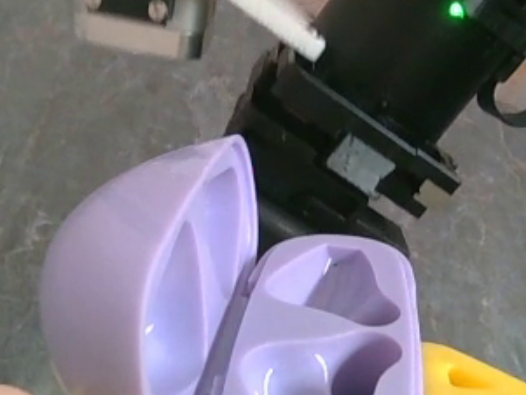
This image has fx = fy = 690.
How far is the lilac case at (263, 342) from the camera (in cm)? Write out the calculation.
True size ≈ 3.7 cm
Endpoints: (48, 342), (418, 342)
Size in the image = 418 - 48 = 370 px
Depth = focal length * true size / size in the image = 690 * 3.7 / 370 = 6.9 cm
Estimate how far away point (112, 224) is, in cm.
6.4
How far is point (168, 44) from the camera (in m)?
0.204
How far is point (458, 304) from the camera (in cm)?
43.1
